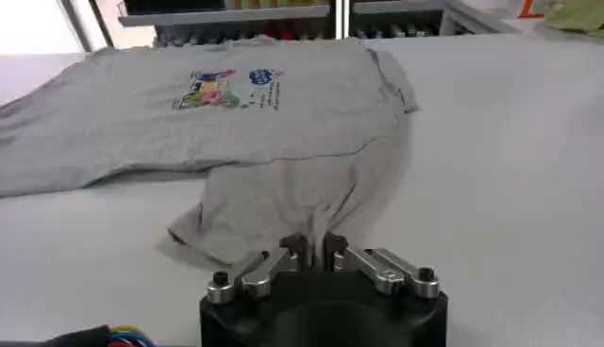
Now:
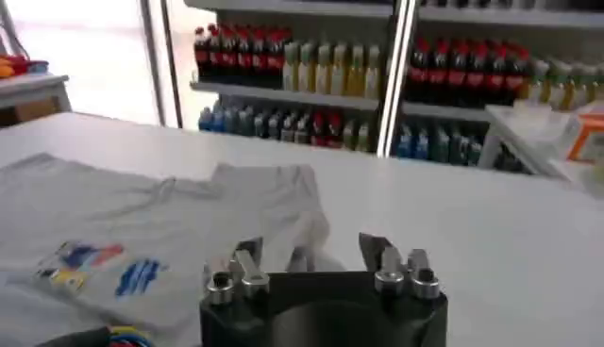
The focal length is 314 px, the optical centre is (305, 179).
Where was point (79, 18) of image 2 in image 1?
out of view
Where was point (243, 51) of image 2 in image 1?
out of view
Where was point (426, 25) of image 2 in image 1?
out of view
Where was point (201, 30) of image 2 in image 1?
out of view
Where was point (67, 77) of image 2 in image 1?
out of view
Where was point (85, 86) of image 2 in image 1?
out of view
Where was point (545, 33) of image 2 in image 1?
out of view
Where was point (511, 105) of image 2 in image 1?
out of view
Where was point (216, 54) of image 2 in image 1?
out of view
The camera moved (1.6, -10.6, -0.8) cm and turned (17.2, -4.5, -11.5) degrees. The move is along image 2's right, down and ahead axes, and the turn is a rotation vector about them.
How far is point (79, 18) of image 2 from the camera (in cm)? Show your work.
In image 1: out of view, so can't triangulate
Depth by eye ≈ 216.1 cm
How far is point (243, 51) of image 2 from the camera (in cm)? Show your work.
In image 1: out of view, so can't triangulate
Depth by eye ≈ 137.2 cm
